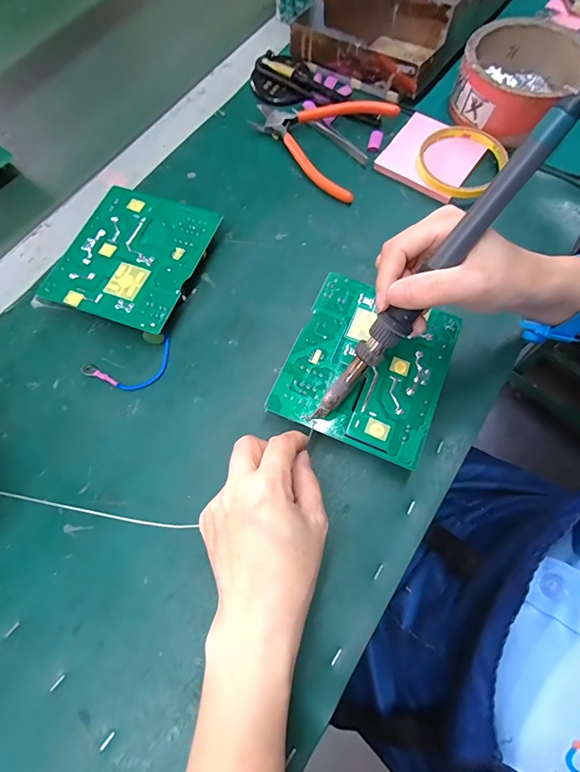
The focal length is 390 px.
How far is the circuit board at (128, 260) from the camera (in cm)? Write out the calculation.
Edge pixels: (36, 296), (220, 216)
Real size across the view ≈ 18.0 cm
Apparent size = sqrt((220 - 36)^2 + (296 - 216)^2) = 201 px
Depth = focal length * real size / apparent size = 390 * 18.0 / 201 = 34.9 cm
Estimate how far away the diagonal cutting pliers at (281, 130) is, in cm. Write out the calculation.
Edge pixels: (259, 110), (400, 110)
Real size across the view ≈ 14.7 cm
Apparent size = 400 - 259 = 141 px
Depth = focal length * real size / apparent size = 390 * 14.7 / 141 = 40.7 cm
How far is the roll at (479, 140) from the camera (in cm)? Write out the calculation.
Edge pixels: (415, 161), (507, 161)
Real size across the view ≈ 9.2 cm
Apparent size = 507 - 415 = 92 px
Depth = focal length * real size / apparent size = 390 * 9.2 / 92 = 39.0 cm
